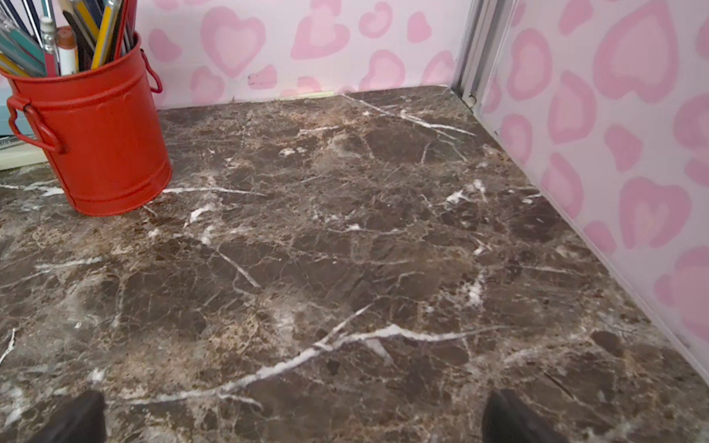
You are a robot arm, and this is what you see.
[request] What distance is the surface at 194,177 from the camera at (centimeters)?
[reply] about 34.2 centimeters
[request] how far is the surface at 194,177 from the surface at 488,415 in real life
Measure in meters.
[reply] about 0.309 meters
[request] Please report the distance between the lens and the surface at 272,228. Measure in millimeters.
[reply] about 311 millimeters
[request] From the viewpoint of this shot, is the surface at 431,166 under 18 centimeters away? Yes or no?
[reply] no
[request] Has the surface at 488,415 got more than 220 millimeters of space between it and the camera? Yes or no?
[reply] no
